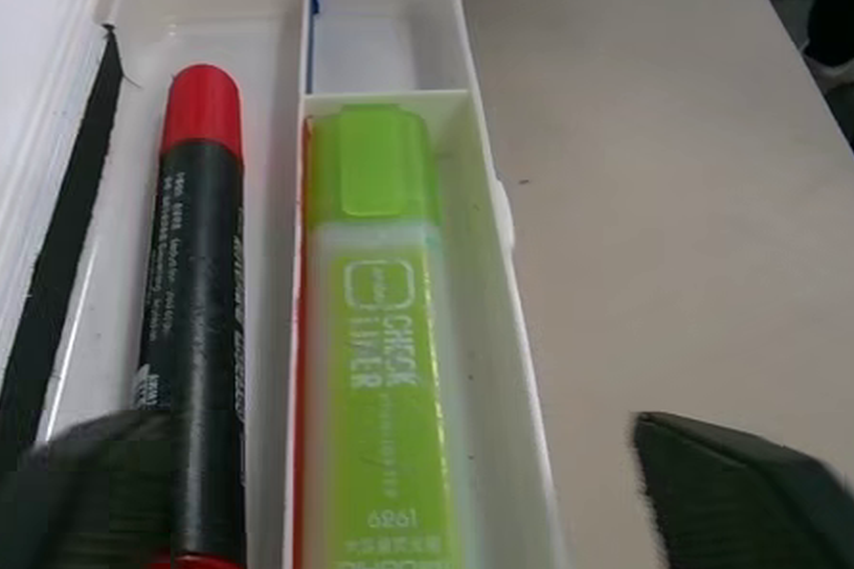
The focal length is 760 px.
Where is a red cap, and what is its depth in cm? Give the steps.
Position in the image: (203, 100)
Edges: (168, 107), (240, 112)
Size in pixels = sqrt((240 - 168)^2 + (112 - 107)^2) = 72 px
Real size ≈ 1.6 cm
Depth = focal length * real size / size in pixels = 760 * 1.6 / 72 = 16.9 cm
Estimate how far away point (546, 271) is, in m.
0.16
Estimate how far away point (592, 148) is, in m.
0.18
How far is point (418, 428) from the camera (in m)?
0.12
